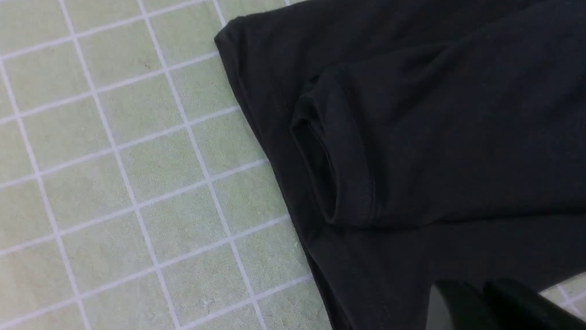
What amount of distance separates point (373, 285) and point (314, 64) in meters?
0.150

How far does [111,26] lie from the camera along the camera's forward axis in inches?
13.45

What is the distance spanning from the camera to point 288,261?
0.324 meters

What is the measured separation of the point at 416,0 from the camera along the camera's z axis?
370 mm

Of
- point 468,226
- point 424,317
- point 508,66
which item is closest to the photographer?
point 424,317

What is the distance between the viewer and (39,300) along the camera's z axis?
295 millimetres

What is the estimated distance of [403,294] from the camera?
0.925ft

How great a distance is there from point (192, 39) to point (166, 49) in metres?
0.019

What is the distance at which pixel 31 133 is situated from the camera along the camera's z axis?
1.044ft

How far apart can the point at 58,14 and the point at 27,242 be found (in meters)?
0.147

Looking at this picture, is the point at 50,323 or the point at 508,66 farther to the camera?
the point at 508,66

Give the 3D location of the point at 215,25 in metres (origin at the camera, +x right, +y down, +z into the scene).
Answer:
(-0.052, -0.093, 0.352)

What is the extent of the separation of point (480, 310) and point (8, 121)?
30.7 cm

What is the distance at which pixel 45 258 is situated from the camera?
0.989 feet

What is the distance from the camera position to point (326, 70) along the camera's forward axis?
12.97 inches

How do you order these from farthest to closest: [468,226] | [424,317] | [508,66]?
[508,66] > [468,226] > [424,317]

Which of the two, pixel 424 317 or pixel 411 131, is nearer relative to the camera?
pixel 424 317

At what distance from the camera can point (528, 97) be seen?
1.123 feet

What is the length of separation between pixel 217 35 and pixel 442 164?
165 millimetres

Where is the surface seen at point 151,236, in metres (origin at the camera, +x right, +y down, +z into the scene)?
(-0.087, 0.044, 0.315)

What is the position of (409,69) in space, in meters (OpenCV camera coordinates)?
(0.074, -0.060, 0.336)

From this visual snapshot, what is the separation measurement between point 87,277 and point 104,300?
0.057 feet
